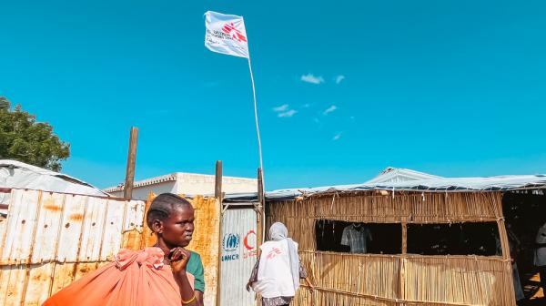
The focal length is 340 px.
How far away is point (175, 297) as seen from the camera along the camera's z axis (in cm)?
140

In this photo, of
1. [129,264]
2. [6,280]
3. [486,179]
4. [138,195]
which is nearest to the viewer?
[129,264]

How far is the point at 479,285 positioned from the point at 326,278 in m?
2.87

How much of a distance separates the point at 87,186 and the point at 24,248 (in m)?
4.35

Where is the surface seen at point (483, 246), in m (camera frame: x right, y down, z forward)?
(4.80, 2.12, 7.76)

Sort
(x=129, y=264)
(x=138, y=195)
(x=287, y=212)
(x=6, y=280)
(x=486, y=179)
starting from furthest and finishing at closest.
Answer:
(x=138, y=195) → (x=287, y=212) → (x=486, y=179) → (x=6, y=280) → (x=129, y=264)

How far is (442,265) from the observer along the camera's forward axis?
20.0ft

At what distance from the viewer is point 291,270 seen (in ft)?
16.0

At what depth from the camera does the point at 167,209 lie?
182 centimetres

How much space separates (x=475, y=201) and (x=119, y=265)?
6.09 meters

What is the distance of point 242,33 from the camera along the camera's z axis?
9820mm

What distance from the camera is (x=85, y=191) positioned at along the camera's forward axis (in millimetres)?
7754

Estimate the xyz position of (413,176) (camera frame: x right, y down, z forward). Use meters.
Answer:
(4.99, 0.82, 12.10)

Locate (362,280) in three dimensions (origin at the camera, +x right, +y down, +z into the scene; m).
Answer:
(1.80, 2.55, 6.84)

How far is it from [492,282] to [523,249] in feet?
7.65

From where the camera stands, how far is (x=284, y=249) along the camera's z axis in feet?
16.1

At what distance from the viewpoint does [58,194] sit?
4.50 m

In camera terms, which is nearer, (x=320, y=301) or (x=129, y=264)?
(x=129, y=264)

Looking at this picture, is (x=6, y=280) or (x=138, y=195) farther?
(x=138, y=195)

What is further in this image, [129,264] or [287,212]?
[287,212]

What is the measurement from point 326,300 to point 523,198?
515 centimetres

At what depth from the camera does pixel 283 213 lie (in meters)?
8.10

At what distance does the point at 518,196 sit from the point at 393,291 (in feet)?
13.0
